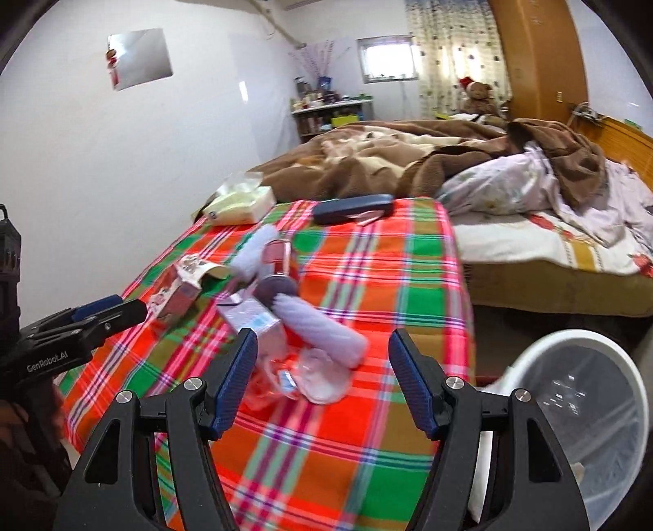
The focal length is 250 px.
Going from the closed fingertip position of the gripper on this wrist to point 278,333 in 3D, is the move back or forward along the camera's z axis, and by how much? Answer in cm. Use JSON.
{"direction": "forward", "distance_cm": 8.7}

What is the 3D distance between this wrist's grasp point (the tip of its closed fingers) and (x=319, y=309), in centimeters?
15.3

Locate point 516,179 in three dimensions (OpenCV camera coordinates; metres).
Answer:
(0.525, -0.246, 0.489)

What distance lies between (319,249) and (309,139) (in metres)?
2.311

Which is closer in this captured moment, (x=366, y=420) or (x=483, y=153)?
(x=366, y=420)

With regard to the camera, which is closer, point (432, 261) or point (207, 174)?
point (432, 261)

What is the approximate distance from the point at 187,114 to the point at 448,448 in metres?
1.673

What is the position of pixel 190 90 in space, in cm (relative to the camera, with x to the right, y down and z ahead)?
(-78.8, -110.1, 108.7)

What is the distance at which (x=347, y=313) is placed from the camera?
0.885 ft

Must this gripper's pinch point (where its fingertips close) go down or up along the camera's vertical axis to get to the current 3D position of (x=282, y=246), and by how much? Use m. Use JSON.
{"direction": "up", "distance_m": 0.068}

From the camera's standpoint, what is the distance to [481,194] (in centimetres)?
51.6

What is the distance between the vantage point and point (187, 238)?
0.529 metres

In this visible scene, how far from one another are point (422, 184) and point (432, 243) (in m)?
0.277

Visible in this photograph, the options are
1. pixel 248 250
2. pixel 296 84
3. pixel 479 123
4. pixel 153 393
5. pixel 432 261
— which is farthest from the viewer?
pixel 296 84

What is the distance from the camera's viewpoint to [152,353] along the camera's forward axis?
269 mm

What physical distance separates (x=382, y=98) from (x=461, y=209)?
224.4 cm

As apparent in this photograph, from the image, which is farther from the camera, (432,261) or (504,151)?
(504,151)

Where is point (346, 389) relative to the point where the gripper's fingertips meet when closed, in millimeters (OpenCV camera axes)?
(22, 65, 71)

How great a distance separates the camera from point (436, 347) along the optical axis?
21.1 centimetres

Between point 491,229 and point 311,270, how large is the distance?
1.578 ft

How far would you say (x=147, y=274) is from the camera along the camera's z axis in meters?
0.435

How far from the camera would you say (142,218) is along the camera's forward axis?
3.411 ft

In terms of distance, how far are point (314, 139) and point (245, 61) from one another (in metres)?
1.109

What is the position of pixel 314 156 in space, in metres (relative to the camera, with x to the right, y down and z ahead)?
(-0.022, -0.437, 0.892)

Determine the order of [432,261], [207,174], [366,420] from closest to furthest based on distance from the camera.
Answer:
[366,420]
[432,261]
[207,174]

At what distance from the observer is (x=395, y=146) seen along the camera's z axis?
2.546 feet

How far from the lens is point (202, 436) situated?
0.056 m
